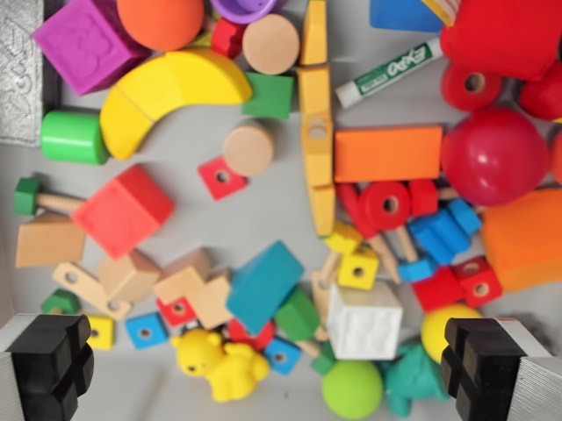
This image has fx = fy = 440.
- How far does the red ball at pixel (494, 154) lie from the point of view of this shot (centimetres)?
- roughly 34.3 centimetres
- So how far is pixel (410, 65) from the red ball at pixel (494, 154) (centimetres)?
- roughly 9.4 centimetres
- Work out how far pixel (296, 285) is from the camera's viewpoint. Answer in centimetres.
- roughly 45.5 centimetres
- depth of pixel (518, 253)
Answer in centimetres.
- roughly 41.2 centimetres
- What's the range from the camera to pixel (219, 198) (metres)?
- roughly 0.417 metres
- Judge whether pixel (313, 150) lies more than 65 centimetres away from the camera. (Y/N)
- N
